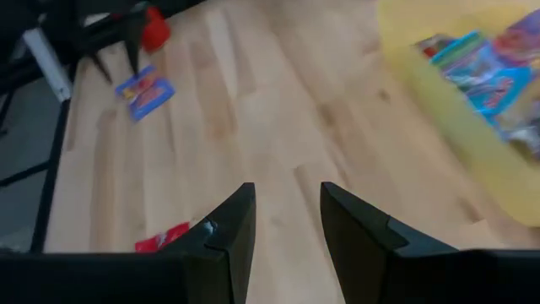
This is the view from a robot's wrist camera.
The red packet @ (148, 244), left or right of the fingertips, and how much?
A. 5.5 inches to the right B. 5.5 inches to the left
B. 5.5 inches to the left
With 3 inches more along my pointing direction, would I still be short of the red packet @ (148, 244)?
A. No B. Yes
B. Yes
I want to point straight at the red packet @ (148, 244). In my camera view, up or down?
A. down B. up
A. down
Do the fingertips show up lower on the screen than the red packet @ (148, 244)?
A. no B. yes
A. no
